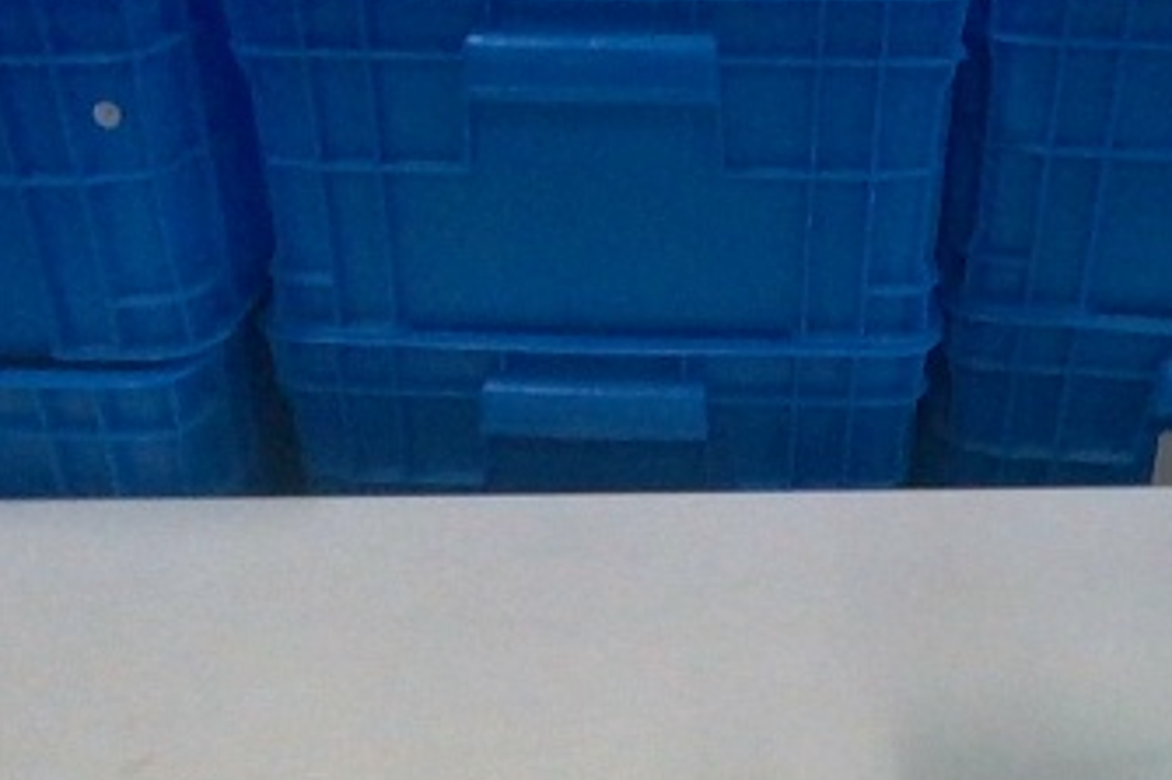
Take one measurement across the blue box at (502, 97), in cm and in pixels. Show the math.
Real size ≈ 29.2 cm
Edge pixels: (253, 97), (949, 97)
Size in the image = 949 − 253 = 696 px
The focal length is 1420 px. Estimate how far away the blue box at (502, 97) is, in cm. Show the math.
Depth = focal length × real size ÷ size in the image = 1420 × 29.2 ÷ 696 = 59.6 cm
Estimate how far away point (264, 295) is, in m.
0.658
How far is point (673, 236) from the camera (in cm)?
62.2
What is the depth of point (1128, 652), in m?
0.531
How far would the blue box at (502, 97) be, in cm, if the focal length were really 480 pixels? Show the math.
Depth = focal length × real size ÷ size in the image = 480 × 29.2 ÷ 696 = 20.1 cm
